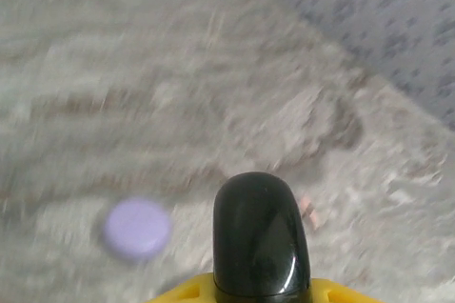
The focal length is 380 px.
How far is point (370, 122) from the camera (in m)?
0.524
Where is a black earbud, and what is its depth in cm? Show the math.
Location: (260, 249)
Edges: (215, 281), (309, 275)
Size in pixels = √((309 - 215)² + (281 - 275)²) = 94 px
Physical size ≈ 1.9 cm
Distance = focal length × physical size / size in pixels = 380 × 1.9 / 94 = 7.7 cm
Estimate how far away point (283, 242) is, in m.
0.075
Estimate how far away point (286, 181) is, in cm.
39.0
